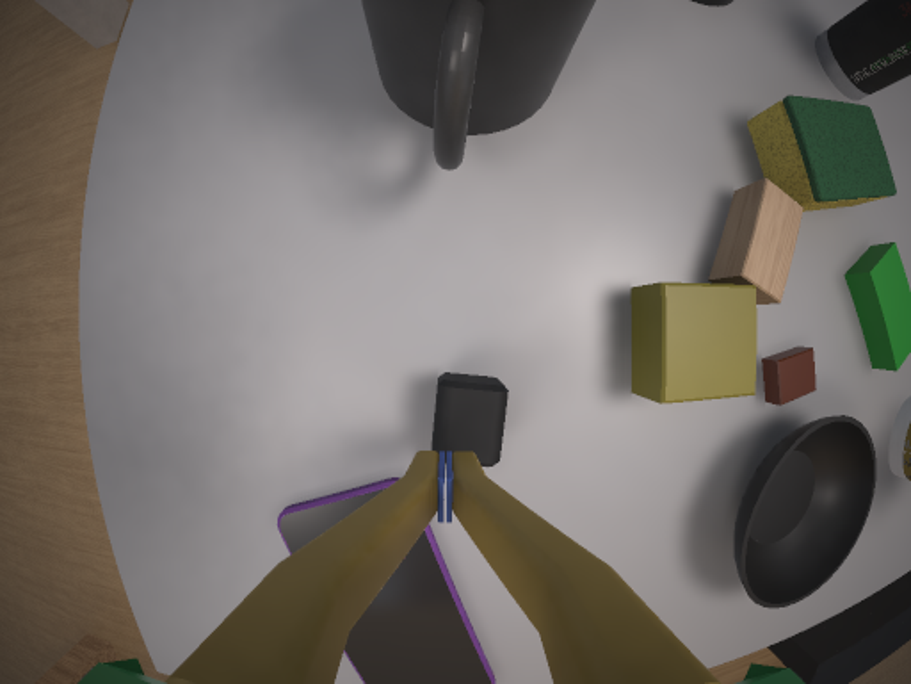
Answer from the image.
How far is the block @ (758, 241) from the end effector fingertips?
Roughly 16.9cm

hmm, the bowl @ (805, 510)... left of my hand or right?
Right

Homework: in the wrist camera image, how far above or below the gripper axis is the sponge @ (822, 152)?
Up 13.9cm

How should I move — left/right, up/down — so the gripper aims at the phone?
Left 1.9cm, then down 8.9cm

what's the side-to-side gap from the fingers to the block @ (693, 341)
Right 10.1cm

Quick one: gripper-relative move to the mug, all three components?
Right 2.0cm, then up 13.8cm, then back 0.8cm

